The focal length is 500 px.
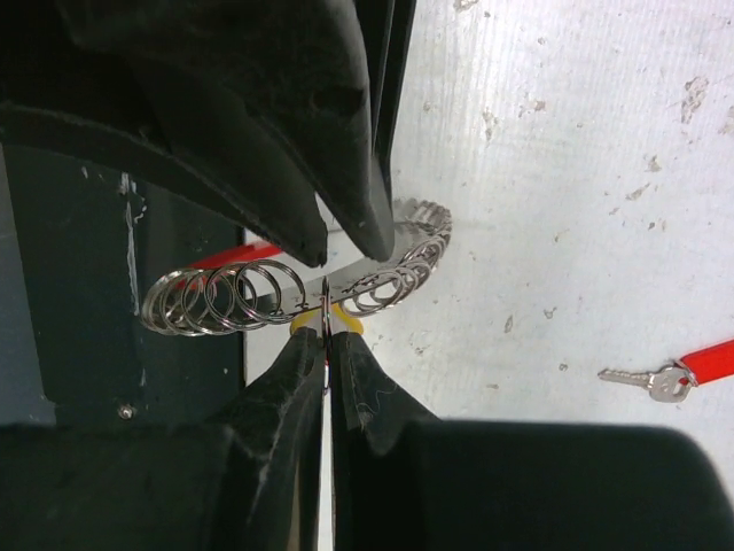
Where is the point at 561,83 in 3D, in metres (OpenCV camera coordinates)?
(0.097, -0.096, 0.253)

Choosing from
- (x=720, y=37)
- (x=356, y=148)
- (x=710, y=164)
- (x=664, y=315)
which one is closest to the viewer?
(x=356, y=148)

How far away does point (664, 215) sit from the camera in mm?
276

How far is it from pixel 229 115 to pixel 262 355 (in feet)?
0.722

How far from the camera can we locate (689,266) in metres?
0.285

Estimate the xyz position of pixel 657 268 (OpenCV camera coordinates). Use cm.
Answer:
(16.2, -0.4, 28.6)

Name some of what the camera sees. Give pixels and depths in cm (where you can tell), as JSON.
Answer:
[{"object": "red-headed key", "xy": [703, 365], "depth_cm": 30.3}, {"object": "yellow-headed key", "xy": [345, 319]}]

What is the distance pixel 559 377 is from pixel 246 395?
0.865ft

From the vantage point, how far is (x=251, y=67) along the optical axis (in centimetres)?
6.1

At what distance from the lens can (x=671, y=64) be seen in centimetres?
25.0

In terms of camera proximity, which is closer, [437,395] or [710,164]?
[710,164]

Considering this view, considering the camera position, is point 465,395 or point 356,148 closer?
point 356,148

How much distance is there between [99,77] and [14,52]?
13 millimetres

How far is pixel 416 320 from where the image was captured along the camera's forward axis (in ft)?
0.979

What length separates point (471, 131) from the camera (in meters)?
0.261

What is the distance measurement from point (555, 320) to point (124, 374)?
0.270 m

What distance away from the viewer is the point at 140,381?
1.032ft

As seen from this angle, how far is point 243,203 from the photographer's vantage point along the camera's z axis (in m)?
0.111
